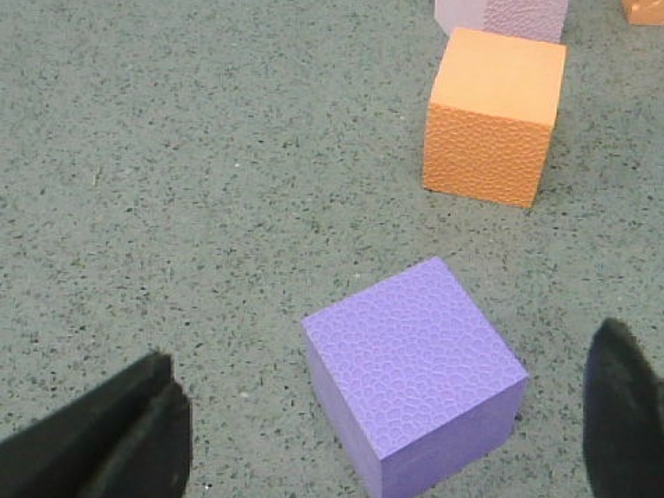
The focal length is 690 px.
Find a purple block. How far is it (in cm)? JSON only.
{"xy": [419, 382], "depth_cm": 23.4}
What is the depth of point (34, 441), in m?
0.077
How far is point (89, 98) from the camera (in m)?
0.407
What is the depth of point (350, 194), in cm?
36.4
